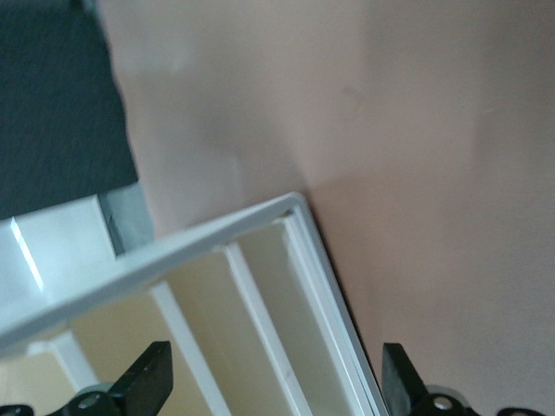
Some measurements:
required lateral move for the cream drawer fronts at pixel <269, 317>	left
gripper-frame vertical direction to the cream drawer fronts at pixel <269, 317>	down
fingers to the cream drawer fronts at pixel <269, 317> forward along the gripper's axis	5.9 in
